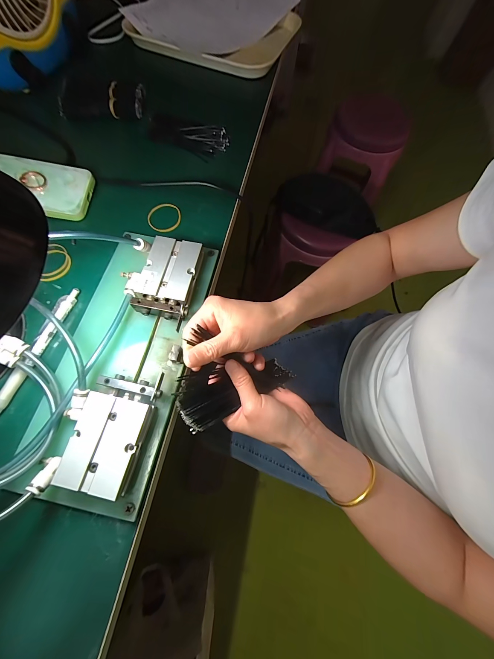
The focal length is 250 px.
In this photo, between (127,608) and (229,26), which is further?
(127,608)

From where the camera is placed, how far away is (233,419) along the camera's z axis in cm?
25.3

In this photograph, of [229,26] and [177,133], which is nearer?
[177,133]

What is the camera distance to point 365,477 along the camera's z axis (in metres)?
0.25

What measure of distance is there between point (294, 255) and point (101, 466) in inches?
27.32

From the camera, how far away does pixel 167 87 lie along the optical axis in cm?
48.3

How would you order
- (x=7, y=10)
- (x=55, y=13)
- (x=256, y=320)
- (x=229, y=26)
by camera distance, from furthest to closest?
(x=229, y=26)
(x=55, y=13)
(x=7, y=10)
(x=256, y=320)

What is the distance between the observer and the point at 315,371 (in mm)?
473

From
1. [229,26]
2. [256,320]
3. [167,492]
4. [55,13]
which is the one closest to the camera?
[256,320]

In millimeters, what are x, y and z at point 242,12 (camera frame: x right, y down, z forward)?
(-8, -654, 508)

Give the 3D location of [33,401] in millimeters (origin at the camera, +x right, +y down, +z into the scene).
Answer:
(-209, 71, 242)

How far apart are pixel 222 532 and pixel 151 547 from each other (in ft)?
0.75

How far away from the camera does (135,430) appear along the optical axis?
211mm

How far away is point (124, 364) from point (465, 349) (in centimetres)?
29.8

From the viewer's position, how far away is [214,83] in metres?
0.47

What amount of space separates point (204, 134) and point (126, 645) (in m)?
0.96

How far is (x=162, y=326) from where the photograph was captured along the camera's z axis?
0.862ft

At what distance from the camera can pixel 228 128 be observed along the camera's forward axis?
0.53 metres

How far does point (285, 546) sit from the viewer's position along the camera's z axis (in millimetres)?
869

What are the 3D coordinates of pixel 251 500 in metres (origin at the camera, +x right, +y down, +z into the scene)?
(0.015, 0.635, 0.917)

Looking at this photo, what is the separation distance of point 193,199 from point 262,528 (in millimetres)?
1050

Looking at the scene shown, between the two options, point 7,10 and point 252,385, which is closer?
point 252,385

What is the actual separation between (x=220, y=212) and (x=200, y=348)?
8.16 inches
